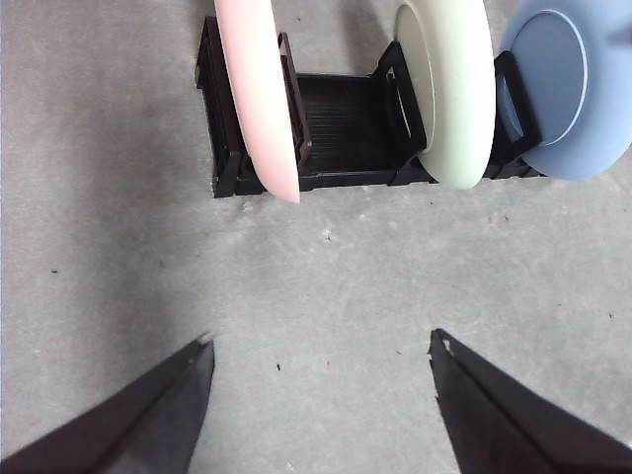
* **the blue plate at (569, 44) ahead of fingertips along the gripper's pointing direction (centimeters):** 30.5
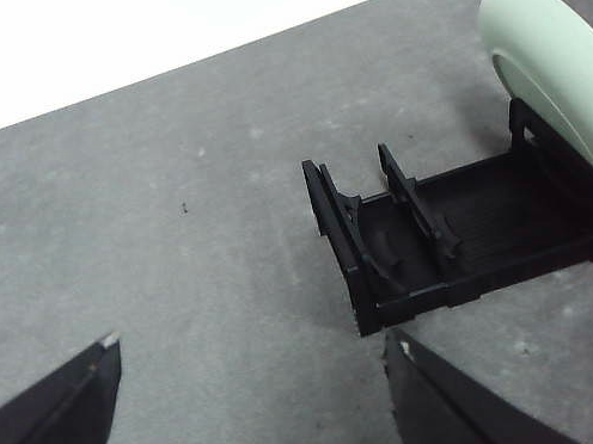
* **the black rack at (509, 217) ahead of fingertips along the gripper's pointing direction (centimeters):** 29.7
